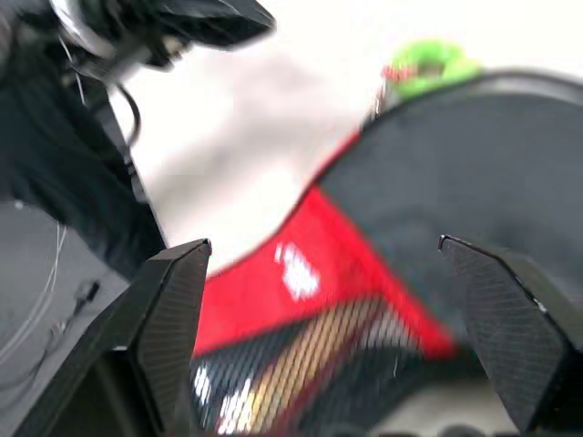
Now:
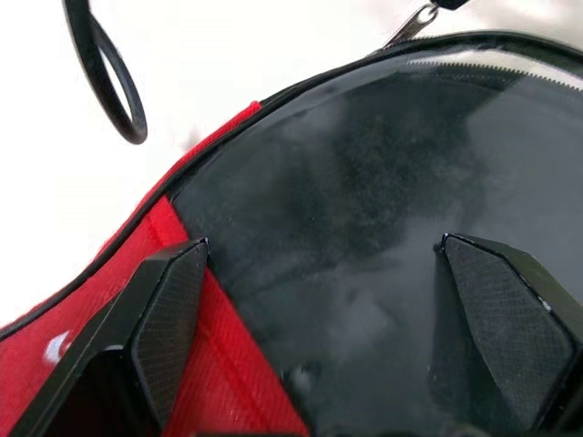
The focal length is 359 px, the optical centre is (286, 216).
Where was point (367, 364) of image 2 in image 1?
[415, 263]
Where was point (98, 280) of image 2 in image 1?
[287, 235]
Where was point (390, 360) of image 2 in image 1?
[426, 261]
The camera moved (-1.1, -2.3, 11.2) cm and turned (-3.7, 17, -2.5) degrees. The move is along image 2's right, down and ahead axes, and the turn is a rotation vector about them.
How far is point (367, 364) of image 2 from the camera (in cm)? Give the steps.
Match in image 1: (415, 263)
Lens distortion: small
With the camera's turn undone = (415, 263) rotated by (3.7, -17, 2.5) degrees = (301, 240)
Shift in y = 240 - 364 = -124 px
Pixels from centre = 240 - 216 = 24 px
Depth = (focal length · move down - pixels from centre · move ahead) / shift = (359 · (-2.3) - 24 · 11.2) / (-124) = (-825.7 - 268.8) / (-124) = -1094.5 / (-124) = 8.8 cm
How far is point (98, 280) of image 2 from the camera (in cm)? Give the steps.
Match in image 1: (287, 235)
Lens distortion: small
With the camera's turn undone = (287, 235) rotated by (3.7, -17, 2.5) degrees = (177, 210)
Shift in x = 177 - 98 = 79 px
Pixels from centre = 177 - 286 = -109 px
Depth = (focal length · move right - pixels from centre · move ahead) / shift = (359 · (-1.1) - (-109) · 11.2) / 79 = (-394.9 - (-1220.8)) / 79 = 825.9 / 79 = 10.5 cm
